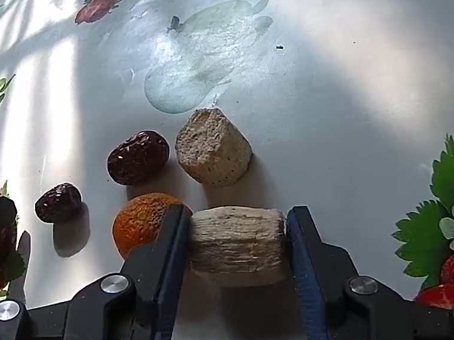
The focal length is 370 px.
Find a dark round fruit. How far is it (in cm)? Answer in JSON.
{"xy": [142, 156], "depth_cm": 15.9}
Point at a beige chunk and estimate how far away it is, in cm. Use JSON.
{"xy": [238, 245], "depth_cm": 10.4}
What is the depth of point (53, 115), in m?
0.240
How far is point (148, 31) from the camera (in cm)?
25.1
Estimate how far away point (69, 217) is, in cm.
17.4
